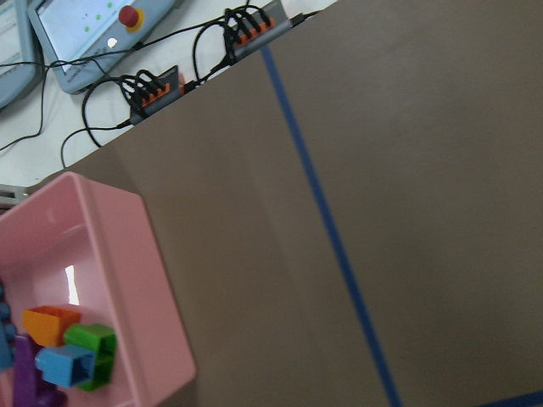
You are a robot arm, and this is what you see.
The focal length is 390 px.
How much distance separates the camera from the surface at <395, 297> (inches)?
13.9 in.

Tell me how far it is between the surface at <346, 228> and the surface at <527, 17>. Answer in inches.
9.5 in.

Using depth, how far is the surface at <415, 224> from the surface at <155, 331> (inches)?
10.5 in.

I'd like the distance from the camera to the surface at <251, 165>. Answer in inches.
16.5 in.

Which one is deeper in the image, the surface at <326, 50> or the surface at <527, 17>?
The surface at <326, 50>.

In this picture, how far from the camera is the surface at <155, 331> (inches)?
15.0 in.

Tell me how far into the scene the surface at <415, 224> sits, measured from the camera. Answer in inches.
13.9 in.

